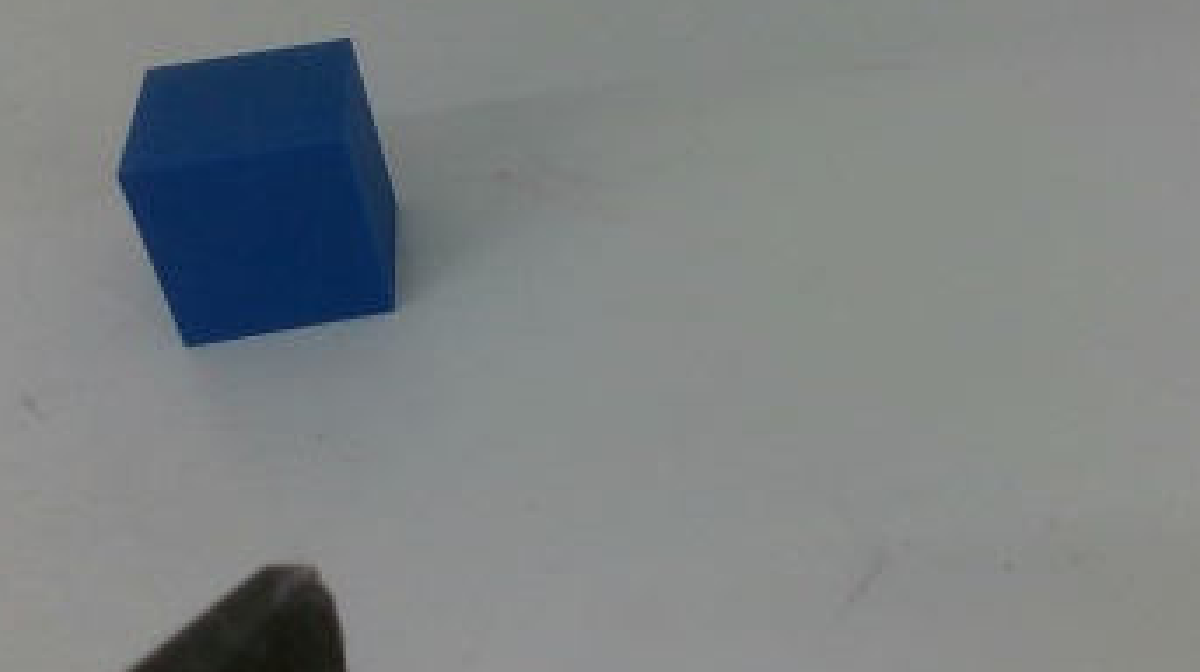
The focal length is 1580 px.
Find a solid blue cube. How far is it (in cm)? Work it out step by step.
Location: (257, 180)
Endpoints: (234, 58), (281, 327)
Size in the image = √((281 − 234)² + (327 − 58)²) = 273 px
True size ≈ 6.8 cm
Distance = focal length × true size / size in the image = 1580 × 6.8 / 273 = 39.4 cm
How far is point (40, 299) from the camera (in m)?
0.411
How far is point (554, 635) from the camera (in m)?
0.302
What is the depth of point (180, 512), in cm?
34.0
